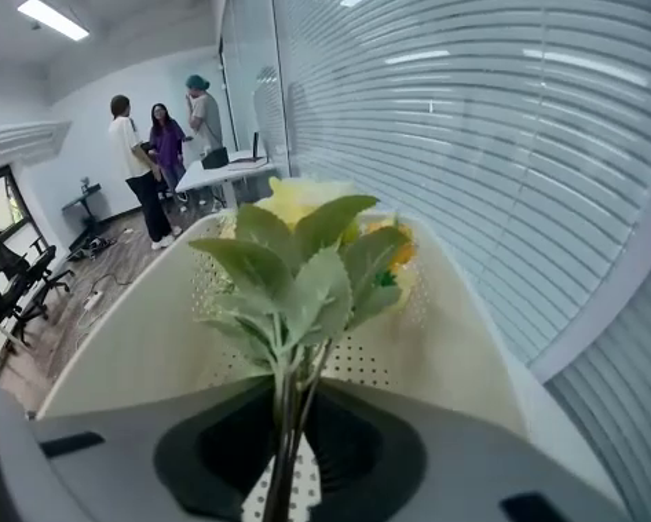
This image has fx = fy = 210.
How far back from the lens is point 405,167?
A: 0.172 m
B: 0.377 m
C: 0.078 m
B
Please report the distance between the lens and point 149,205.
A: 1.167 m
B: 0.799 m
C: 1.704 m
C
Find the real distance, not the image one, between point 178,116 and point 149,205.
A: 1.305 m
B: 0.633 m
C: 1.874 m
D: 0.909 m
C
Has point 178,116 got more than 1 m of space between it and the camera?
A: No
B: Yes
B
